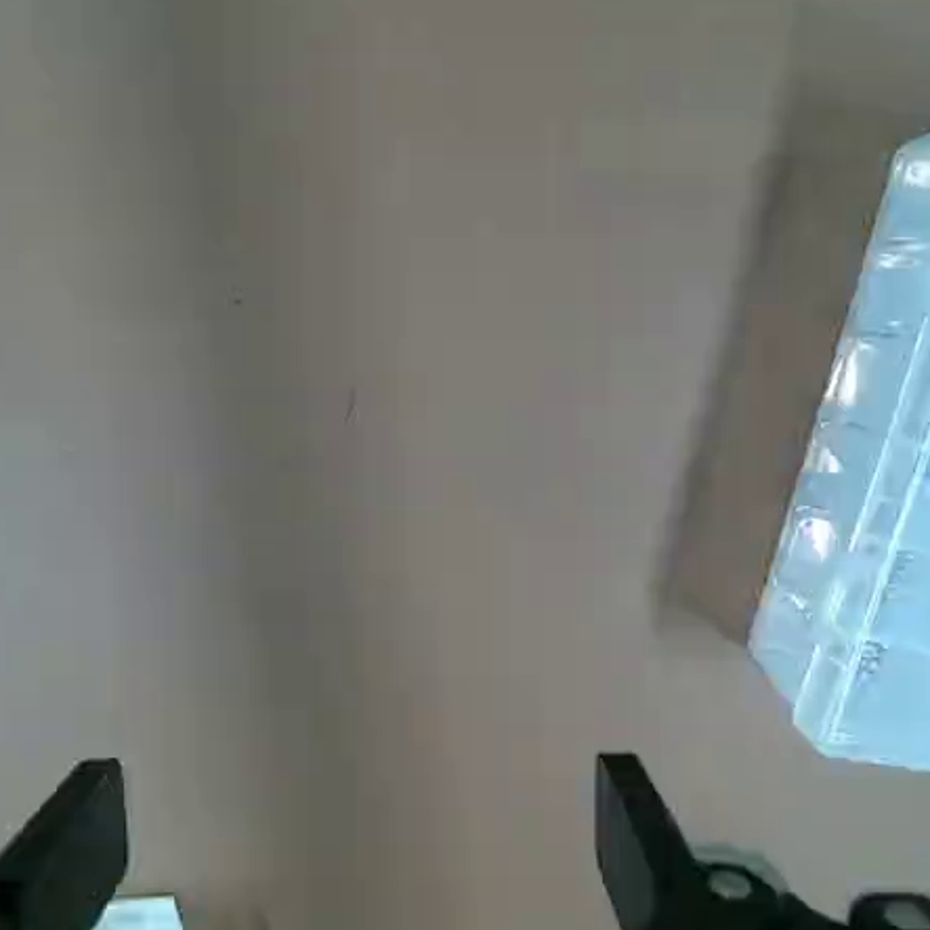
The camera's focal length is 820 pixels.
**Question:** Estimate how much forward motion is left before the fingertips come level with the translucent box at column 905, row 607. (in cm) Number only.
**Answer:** 31

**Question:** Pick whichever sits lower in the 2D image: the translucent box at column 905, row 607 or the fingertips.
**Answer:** the fingertips

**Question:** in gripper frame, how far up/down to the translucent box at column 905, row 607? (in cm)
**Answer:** down by 6

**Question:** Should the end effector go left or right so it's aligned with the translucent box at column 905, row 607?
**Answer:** right

